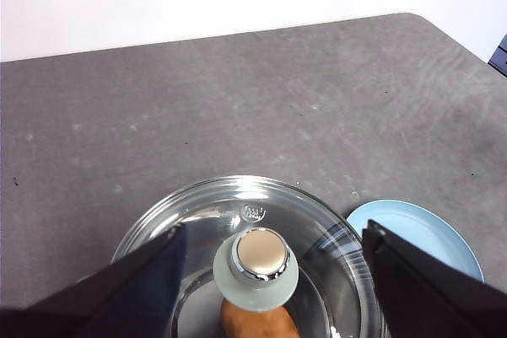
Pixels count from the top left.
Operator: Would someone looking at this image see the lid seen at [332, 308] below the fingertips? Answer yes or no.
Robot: Yes.
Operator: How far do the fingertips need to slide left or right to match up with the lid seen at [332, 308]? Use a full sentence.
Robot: The left-right offset of the lid seen at [332, 308] with respect to the end effector is 5.7cm to the right.
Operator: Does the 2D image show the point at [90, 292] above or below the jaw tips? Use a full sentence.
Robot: The point at [90, 292] appears below the jaw tips in the 2D image.
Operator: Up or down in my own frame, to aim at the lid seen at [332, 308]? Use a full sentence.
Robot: In the gripper's camera frame, the direction toward the lid seen at [332, 308] is down.
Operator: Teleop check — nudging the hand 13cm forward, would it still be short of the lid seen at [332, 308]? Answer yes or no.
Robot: Yes.
